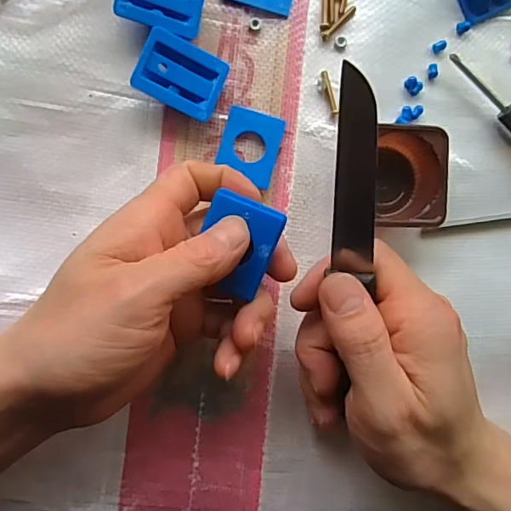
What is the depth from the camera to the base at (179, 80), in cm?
26.4
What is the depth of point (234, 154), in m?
0.27
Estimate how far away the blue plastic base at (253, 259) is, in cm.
22.2
